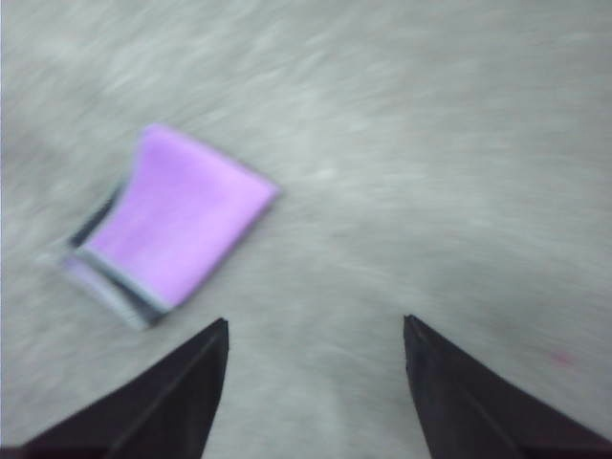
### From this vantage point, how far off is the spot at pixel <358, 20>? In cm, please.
Looks like 42.0 cm.

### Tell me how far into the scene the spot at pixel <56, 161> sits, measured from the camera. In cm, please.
Roughly 39.9 cm.

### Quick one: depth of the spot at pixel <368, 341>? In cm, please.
Around 27.6 cm.

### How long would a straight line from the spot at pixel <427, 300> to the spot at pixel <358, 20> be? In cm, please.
approx 28.5 cm

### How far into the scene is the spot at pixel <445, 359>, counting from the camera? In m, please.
Close to 0.097 m.

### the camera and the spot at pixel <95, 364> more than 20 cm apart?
yes

